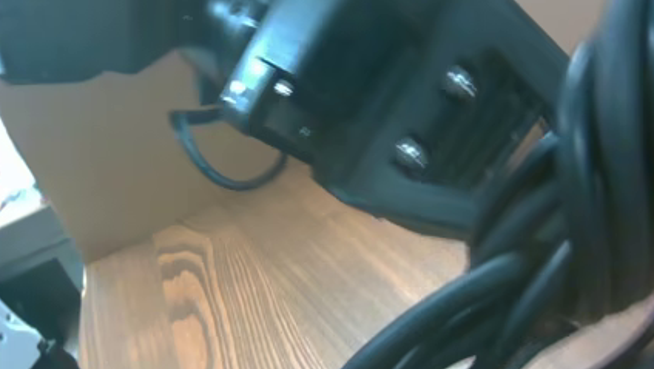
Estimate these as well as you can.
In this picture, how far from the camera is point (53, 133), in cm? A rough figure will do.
Approx. 84cm

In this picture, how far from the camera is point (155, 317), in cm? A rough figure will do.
Approx. 69cm

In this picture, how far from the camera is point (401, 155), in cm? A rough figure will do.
Approx. 13cm

